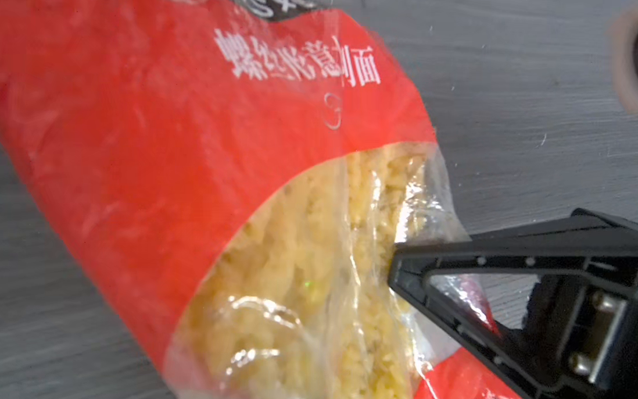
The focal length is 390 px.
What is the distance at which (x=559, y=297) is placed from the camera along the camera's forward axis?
13.7 centimetres

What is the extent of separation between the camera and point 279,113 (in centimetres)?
11.7

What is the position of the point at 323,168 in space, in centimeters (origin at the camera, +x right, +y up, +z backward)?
(0.1, 0.9, -12.5)

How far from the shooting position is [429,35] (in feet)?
1.030

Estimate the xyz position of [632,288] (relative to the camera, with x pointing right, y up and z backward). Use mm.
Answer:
(93, -25, -121)

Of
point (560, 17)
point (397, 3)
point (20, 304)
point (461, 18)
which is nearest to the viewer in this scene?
point (20, 304)

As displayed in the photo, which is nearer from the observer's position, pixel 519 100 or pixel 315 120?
pixel 315 120

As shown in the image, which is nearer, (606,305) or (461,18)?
(606,305)

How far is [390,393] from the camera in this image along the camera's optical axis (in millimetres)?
117

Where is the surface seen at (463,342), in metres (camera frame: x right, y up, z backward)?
(0.053, -0.049, -0.144)

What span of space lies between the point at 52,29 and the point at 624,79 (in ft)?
0.548

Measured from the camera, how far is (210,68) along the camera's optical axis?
10.5 cm

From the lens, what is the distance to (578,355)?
0.423ft

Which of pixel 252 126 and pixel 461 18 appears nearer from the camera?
pixel 252 126

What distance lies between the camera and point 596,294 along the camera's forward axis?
5.02 inches

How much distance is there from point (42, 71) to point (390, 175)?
109 mm

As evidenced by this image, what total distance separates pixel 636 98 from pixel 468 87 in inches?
7.92

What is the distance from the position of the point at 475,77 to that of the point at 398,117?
8.21 inches

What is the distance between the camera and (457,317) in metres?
0.146

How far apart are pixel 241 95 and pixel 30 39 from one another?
0.050m

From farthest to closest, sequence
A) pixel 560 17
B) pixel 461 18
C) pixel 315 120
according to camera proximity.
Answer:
pixel 560 17 > pixel 461 18 > pixel 315 120

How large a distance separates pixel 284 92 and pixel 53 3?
0.062 meters

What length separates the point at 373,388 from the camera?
0.114 meters
